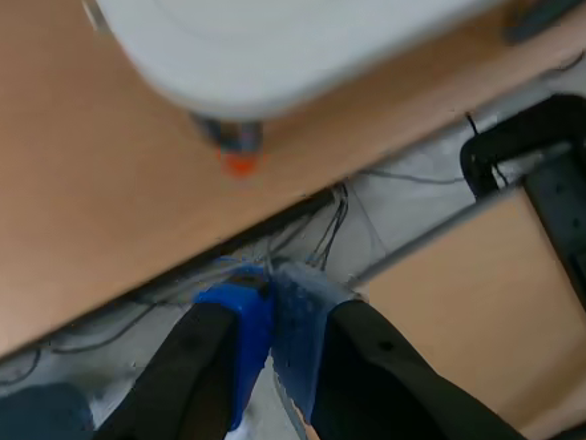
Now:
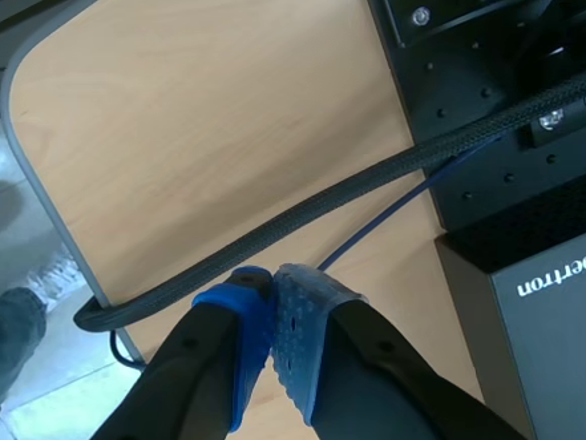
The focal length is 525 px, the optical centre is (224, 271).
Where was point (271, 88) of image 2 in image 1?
[494, 348]
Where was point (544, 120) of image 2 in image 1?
out of view
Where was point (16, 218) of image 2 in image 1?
hidden
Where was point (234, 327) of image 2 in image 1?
on the gripper
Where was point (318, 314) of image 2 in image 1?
on the gripper
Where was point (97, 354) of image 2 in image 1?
out of view
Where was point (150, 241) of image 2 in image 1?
out of view
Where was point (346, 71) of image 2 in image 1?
[556, 334]
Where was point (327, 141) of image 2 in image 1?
[544, 389]
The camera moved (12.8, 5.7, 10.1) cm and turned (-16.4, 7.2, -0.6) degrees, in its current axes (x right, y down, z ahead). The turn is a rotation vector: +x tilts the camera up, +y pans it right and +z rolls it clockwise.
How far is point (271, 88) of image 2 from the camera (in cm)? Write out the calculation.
Match in image 1: (494, 348)
Lens distortion: small
Corrected for the turn = (494, 348) rotated by (16.4, -7.2, 0.6) degrees = (415, 199)
Shift in x = 415 − 271 = 144 px
Pixels from centre = 415 − 224 = 191 px
Depth = (focal length × move right − pixels from centre × move ahead) ÷ shift = (525 × 12.8 − 191 × 10.1) ÷ 144 = (6720 − 1929.1) ÷ 144 = 4790.9 ÷ 144 = 33.3 cm
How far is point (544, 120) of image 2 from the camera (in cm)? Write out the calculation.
Match in image 1: out of view, so can't triangulate
Depth by eye ≈ 32.0 cm
